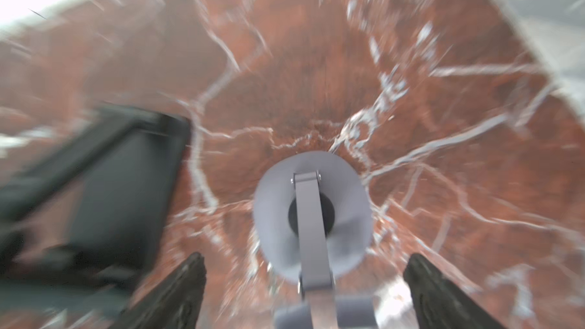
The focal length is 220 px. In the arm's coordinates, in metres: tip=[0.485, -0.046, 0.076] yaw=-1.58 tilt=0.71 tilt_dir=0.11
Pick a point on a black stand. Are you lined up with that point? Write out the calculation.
Black stand: pixel (87, 275)
Spot straight below the gripper: (307, 243)
Gap right in the picture ≈ -0.146 m
Gap up in the picture ≈ -0.021 m
Picture right, in the arm's axes = (cos(yaw), sin(yaw)) = (cos(-1.58), sin(-1.58)) = (-0.009, -1.000)
Picture up, in the arm's axes = (-sin(yaw), cos(yaw)) = (1.000, -0.009)
Move = gap right × picture right + gap up × picture up = -0.146 × (-0.009, -1.000) + (-0.021) × (1.000, -0.009) = (-0.020, 0.146) m
New position = tip + move = (0.485, -0.046) + (-0.020, 0.146) = (0.465, 0.100) m
Length of the move = √((-0.020)² + 0.146²) = 0.147 m
Lined up (within 0.02 m)? 0.147 ≥ 0.02, so no
